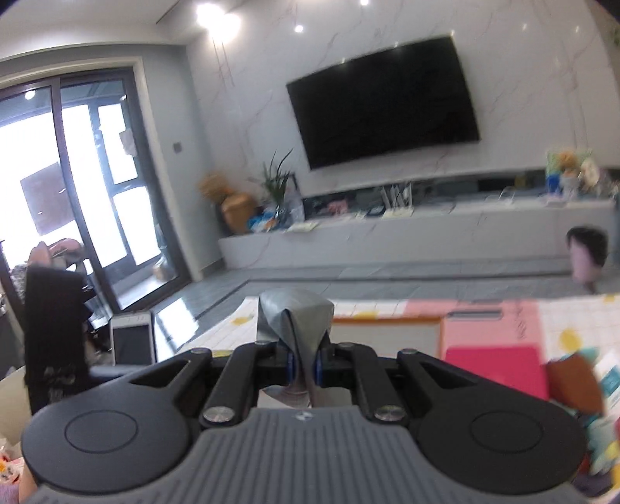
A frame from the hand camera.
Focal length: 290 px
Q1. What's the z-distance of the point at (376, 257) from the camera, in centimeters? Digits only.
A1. 184.4

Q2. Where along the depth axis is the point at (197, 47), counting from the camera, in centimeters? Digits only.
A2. 211.6

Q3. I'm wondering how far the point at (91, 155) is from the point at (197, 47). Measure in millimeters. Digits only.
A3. 1641

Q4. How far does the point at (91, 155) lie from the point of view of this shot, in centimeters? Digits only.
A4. 242.0

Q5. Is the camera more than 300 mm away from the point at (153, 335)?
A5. Yes

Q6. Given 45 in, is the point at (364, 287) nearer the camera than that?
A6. No

